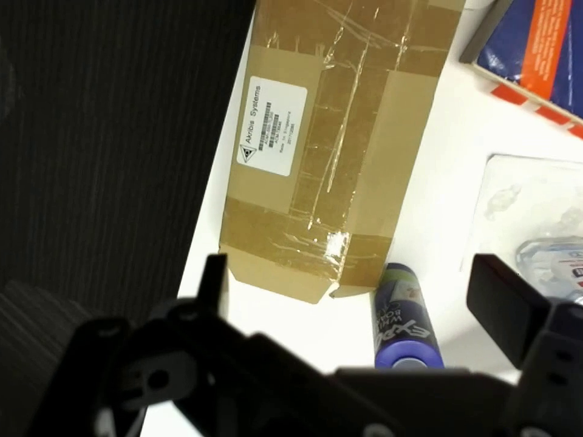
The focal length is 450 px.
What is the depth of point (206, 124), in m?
1.256
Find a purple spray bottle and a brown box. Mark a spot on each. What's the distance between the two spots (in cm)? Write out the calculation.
Purple spray bottle: pixel (405, 316), depth ≈ 35.6 cm
Brown box: pixel (326, 139), depth ≈ 37.5 cm
Offset in the image plane ≈ 15.7 cm
Depth offset = 37.5 - 35.6 = 1.9 cm
Straight-line distance = sqrt(offset in the image plane^2 + depth offset^2) = sqrt(15.7^2 + 1.9^2) = 15.8 cm
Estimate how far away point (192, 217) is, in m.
1.361
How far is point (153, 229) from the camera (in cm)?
139.8
